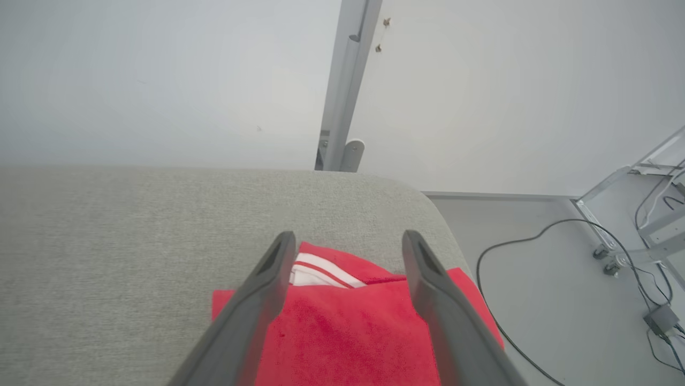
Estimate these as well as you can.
Q1. The garment located at <347, 332> — depth? I need it in cm.
A1. Approximately 18.3cm.

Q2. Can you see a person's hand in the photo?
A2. No, there is no person's hand in view.

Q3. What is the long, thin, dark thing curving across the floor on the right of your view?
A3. It is a black cable.

Q4. Find the depth of the point at <406, 226>. I need it in cm.
A4. Approximately 32.9cm.

Q5. I need to know which of the point at <613, 67> and the metal post located at <345, 85> is farther from the camera.
A5. The point at <613, 67>.

Q6. distance from camera to the point at <100, 63>? I need it in cm.
A6. Approximately 32.3cm.

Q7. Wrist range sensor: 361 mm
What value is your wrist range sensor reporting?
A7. 361 mm

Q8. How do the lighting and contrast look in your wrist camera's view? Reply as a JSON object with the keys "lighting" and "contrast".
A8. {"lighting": "bright", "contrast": "low, slightly hazy"}

